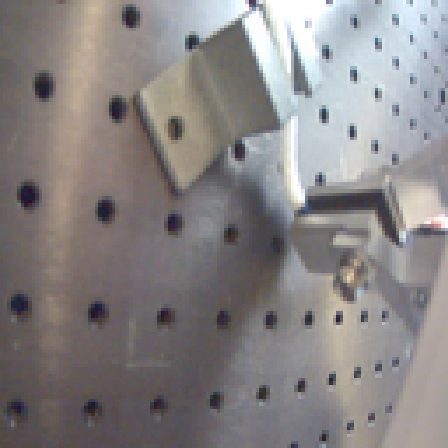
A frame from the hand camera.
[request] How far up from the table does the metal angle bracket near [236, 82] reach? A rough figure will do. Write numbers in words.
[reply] three centimetres
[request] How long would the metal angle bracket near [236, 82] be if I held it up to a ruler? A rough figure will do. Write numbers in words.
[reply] five centimetres
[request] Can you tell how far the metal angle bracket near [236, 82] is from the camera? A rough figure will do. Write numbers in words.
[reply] twelve centimetres
